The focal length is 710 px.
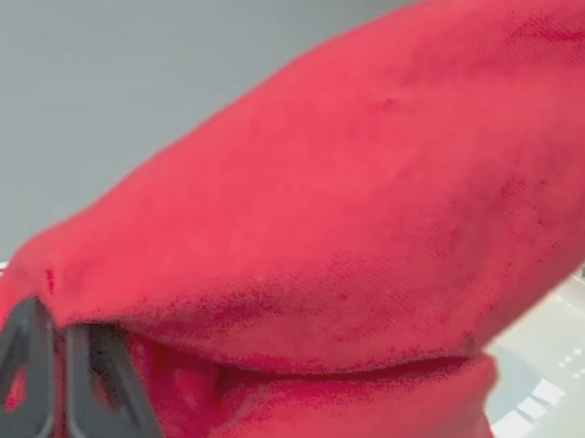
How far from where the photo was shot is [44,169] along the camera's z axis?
0.491 meters

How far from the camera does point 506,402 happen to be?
41.3cm

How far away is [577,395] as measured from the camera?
1.355ft

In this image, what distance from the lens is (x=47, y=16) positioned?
21.31 inches
